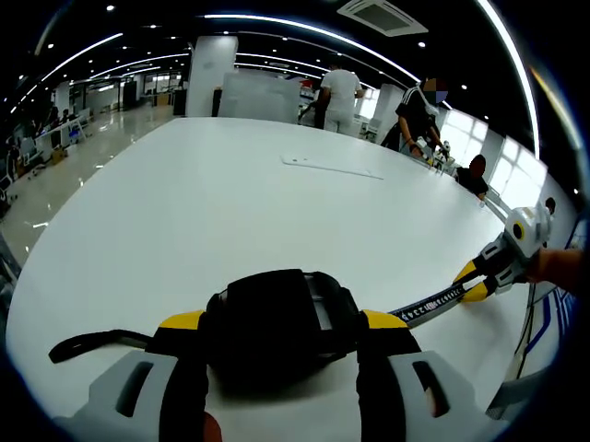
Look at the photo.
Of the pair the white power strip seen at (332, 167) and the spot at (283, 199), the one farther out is the white power strip seen at (332, 167).
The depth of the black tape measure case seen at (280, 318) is 7.5 cm.
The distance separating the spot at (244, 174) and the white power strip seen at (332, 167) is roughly 25.0 cm.
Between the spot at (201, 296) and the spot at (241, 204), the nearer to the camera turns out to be the spot at (201, 296).
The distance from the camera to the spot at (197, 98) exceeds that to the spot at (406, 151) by 243.7 cm.
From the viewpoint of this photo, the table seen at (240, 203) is 28.1 cm away.
